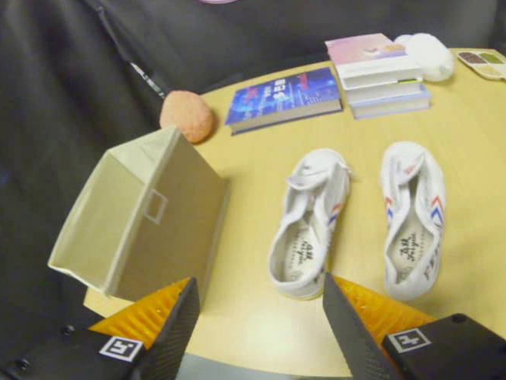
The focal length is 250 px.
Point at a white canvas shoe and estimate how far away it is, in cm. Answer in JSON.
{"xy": [317, 181], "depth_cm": 28.3}
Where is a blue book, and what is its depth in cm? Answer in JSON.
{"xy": [294, 97], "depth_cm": 50.1}
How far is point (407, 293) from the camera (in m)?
0.186
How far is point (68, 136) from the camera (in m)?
0.568
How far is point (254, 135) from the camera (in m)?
0.520
